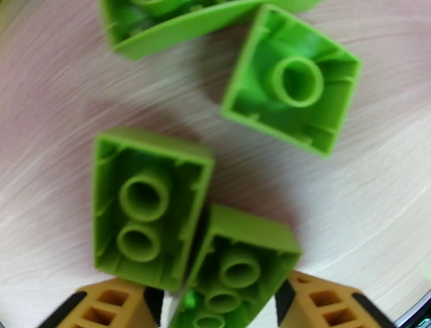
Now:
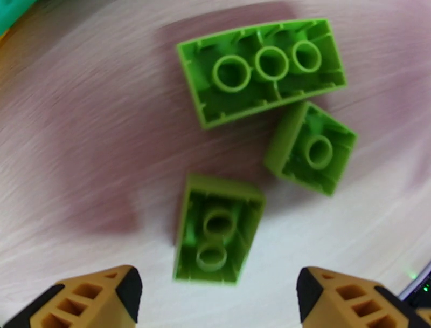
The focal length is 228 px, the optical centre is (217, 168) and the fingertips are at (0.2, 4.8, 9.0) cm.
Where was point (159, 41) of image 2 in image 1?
out of view
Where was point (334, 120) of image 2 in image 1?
[319, 33]
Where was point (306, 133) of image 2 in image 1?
[276, 55]
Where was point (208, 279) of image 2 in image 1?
[139, 273]
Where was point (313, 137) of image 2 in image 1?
[286, 59]
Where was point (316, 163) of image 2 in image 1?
[298, 101]
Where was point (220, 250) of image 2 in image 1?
[148, 234]
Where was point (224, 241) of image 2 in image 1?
[154, 223]
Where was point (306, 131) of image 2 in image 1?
[276, 53]
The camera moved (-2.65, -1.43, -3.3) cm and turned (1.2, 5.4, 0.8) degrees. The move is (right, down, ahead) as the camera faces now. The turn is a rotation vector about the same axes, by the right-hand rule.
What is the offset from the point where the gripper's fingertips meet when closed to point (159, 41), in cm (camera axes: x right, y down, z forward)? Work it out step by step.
Match in image 1: out of view, so can't triangulate
Depth by eye ≈ 8.5 cm
Right of the camera ≈ -2.6 cm
Down from the camera ≈ -5.6 cm
Offset = (right, down, depth) - fingertips = (-2.6, -5.6, 8.5) - (0.2, 4.8, 9.0) = (-2.8, -10.4, -0.5) cm
Between the fingers? no
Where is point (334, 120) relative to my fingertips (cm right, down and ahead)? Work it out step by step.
Match in image 1: (319, 33)
Lens distortion: too large to triangulate
Depth by eye ≈ 8.1 cm
Right of the camera ≈ 4.7 cm
Down from the camera ≈ -2.0 cm
Offset = (right, down, depth) - fingertips = (4.7, -2.0, 8.1) - (0.2, 4.8, 9.0) = (4.5, -6.8, -0.9) cm
Between the fingers? no
